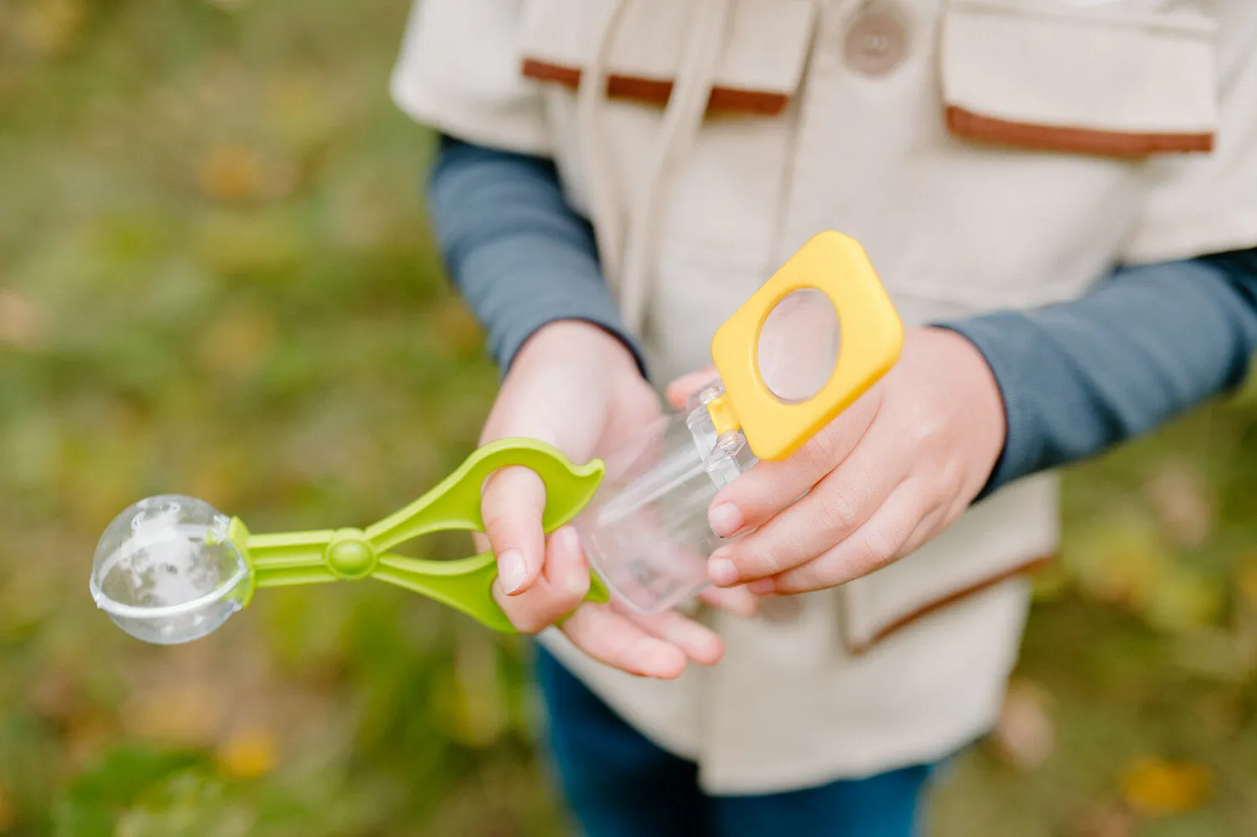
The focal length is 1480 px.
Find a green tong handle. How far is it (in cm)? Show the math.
Location: (426, 519)
Edge pixels: (249, 579), (596, 489)
Size in the image = √((596 - 249)² + (579 - 489)²) = 358 px
Real size ≈ 10.2 cm
Depth = focal length × real size / size in the image = 1480 × 10.2 / 358 = 42.2 cm
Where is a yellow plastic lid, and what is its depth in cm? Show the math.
Location: (804, 347)
Edge pixels: (746, 436), (866, 254)
Size in the image = √((866 - 746)² + (436 - 254)²) = 218 px
Real size ≈ 5.5 cm
Depth = focal length × real size / size in the image = 1480 × 5.5 / 218 = 37.3 cm
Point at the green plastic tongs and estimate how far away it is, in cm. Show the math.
Location: (226, 560)
Edge pixels: (90, 587), (592, 496)
Size in the image = √((592 - 90)² + (587 - 496)²) = 510 px
Real size ≈ 14.3 cm
Depth = focal length × real size / size in the image = 1480 × 14.3 / 510 = 41.5 cm
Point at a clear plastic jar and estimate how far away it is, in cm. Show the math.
Location: (663, 507)
Edge pixels: (623, 600), (718, 382)
Size in the image = √((718 - 623)² + (600 - 382)²) = 238 px
Real size ≈ 7.2 cm
Depth = focal length × real size / size in the image = 1480 × 7.2 / 238 = 44.8 cm
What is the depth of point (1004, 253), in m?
0.473
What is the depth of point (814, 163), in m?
0.466
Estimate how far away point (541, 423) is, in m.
0.438
